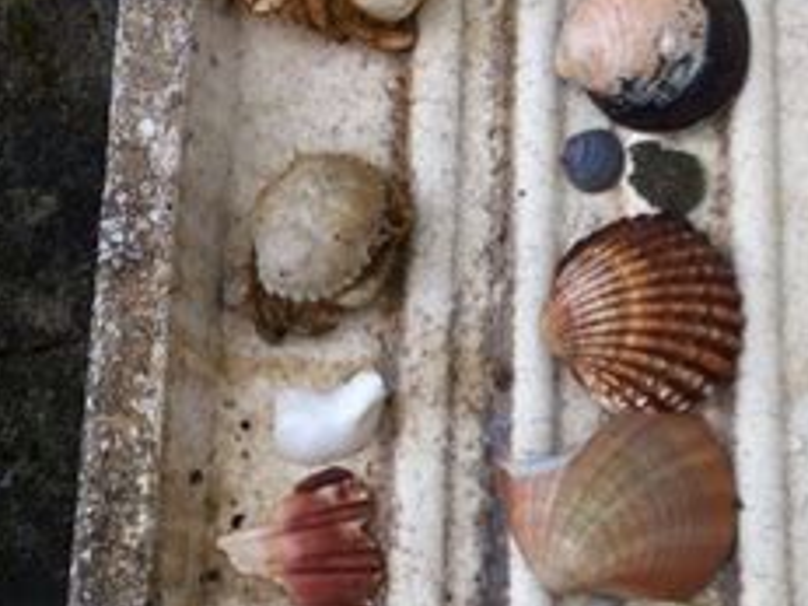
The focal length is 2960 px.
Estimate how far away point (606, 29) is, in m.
0.897
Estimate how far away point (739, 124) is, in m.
0.918
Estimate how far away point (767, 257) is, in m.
0.904
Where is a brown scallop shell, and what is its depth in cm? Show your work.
Position in the image: (645, 313)
Edges: (561, 267), (736, 362)
Span in pixels = sqrt((736 - 561)**2 + (362 - 267)**2) = 199 px
Actual span ~ 5.9 cm
Depth = focal length * actual span / span in pixels = 2960 * 5.9 / 199 = 87.8 cm
